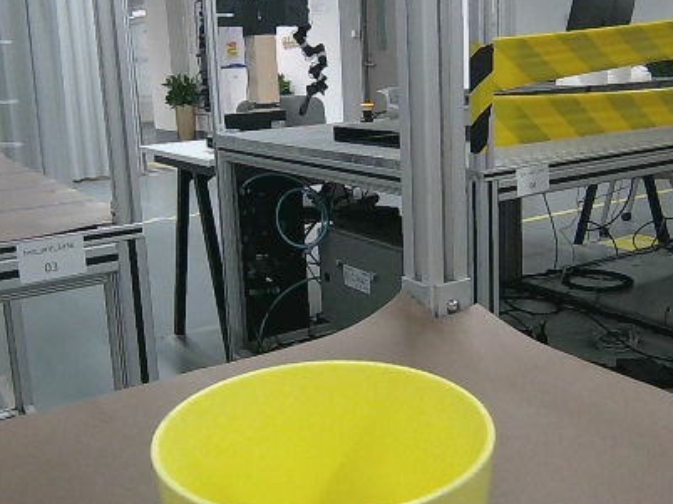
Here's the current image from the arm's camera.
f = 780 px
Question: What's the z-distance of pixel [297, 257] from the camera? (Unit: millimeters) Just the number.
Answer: 2673

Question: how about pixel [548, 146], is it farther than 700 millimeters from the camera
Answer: yes

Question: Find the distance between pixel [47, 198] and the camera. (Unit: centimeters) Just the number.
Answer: 128.7

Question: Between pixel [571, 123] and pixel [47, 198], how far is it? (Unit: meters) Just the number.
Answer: 0.972

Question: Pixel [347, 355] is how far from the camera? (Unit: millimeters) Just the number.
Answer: 456

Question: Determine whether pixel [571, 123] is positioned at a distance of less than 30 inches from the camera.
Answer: no

